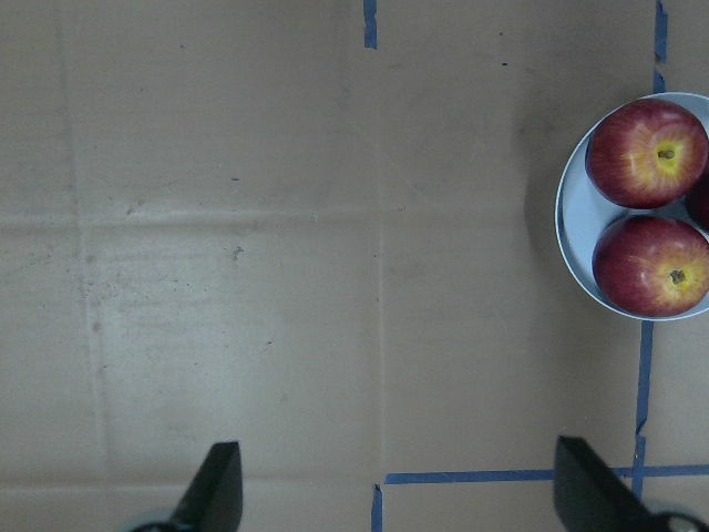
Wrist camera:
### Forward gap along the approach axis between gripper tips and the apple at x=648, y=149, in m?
0.214 m more.

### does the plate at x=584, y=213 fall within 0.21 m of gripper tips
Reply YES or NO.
NO

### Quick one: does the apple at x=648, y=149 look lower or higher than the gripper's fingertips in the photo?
In the photo, the apple at x=648, y=149 appears higher than the gripper's fingertips.

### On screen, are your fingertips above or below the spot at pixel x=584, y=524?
The fingertips appear above the spot at pixel x=584, y=524 in the shot.

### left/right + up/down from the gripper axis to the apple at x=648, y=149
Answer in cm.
It's 19.2 cm to the right and 11.7 cm up in the gripper's frame.

